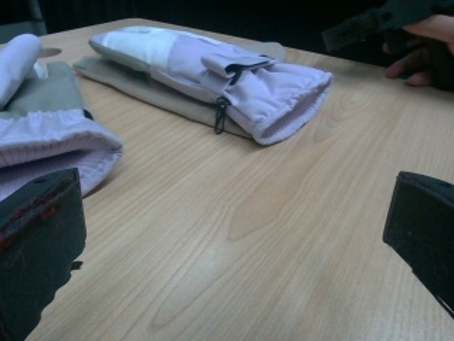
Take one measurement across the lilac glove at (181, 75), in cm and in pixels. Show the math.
Physical span ≈ 22.9 cm
Edge pixels: (96, 50), (314, 114)
Span in pixels = sqrt((314 - 96)^2 + (114 - 50)^2) = 227 px
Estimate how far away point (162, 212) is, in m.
0.182
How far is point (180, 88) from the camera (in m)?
0.274
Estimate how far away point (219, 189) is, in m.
0.200
